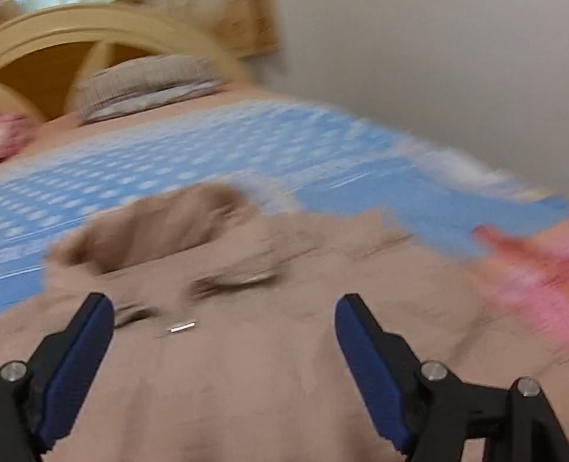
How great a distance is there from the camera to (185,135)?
0.892 m

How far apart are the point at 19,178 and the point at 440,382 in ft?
3.360

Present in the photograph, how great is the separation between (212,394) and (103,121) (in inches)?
49.09

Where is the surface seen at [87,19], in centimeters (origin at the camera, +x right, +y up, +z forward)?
(-84.2, 93.9, 122.5)

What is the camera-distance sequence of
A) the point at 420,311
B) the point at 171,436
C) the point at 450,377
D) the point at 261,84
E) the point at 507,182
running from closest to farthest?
1. the point at 450,377
2. the point at 171,436
3. the point at 420,311
4. the point at 507,182
5. the point at 261,84

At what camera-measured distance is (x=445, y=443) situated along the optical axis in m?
0.058

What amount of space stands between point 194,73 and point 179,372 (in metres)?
1.354

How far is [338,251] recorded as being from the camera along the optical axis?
1.298 ft

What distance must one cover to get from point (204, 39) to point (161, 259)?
146.4 cm

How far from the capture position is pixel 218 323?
324 millimetres

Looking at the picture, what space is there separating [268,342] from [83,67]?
1572mm

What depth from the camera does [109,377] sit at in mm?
261

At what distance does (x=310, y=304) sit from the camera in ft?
1.087

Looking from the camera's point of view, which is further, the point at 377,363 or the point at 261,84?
the point at 261,84

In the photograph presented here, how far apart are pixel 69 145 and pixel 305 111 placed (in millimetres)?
747

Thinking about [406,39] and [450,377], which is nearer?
[450,377]

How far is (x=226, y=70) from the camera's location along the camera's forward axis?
1623 millimetres

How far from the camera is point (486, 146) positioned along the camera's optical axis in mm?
1371

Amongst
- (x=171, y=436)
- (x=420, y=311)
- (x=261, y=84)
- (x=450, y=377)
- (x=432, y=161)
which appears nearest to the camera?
(x=450, y=377)

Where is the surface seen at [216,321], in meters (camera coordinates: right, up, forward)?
(-0.061, -0.085, 0.326)

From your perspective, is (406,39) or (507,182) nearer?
(507,182)

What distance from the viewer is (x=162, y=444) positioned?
205mm

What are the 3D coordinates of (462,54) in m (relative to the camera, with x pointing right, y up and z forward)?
(0.782, 0.702, 1.258)
